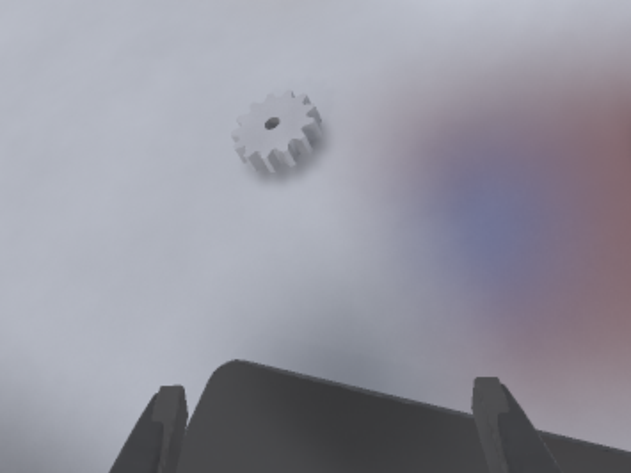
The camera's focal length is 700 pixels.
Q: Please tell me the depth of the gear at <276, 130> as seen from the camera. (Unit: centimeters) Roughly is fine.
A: The range from the camera to the gear at <276, 130> is 29 centimeters.
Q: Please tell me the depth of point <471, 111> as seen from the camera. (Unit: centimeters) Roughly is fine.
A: The range from the camera to point <471, 111> is 27 centimeters.
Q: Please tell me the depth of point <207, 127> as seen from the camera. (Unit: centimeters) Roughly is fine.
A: The range from the camera to point <207, 127> is 32 centimeters.
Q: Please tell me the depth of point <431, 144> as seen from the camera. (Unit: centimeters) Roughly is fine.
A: The range from the camera to point <431, 144> is 27 centimeters.
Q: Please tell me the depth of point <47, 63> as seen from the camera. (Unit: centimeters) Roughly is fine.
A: The range from the camera to point <47, 63> is 41 centimeters.
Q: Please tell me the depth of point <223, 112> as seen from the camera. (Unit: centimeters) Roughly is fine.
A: The range from the camera to point <223, 112> is 32 centimeters.
